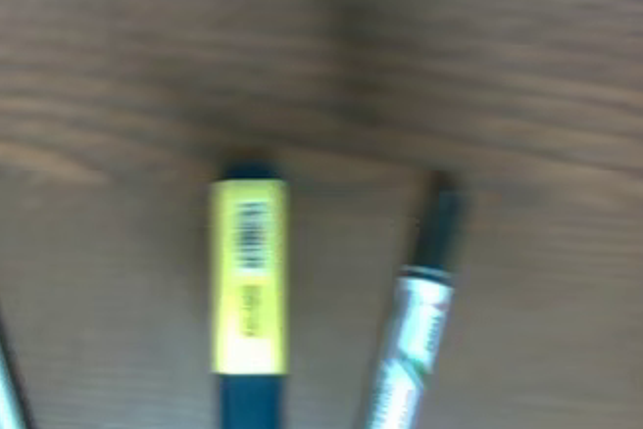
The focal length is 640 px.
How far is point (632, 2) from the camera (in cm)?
26.6
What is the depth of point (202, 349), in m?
0.258
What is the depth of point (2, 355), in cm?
26.1
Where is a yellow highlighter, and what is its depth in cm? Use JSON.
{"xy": [247, 194], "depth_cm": 24.8}
